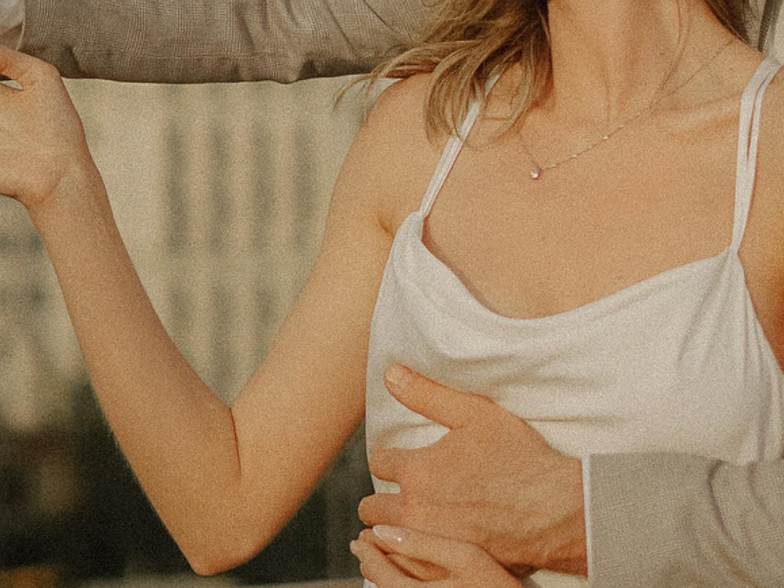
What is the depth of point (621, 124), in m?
2.357
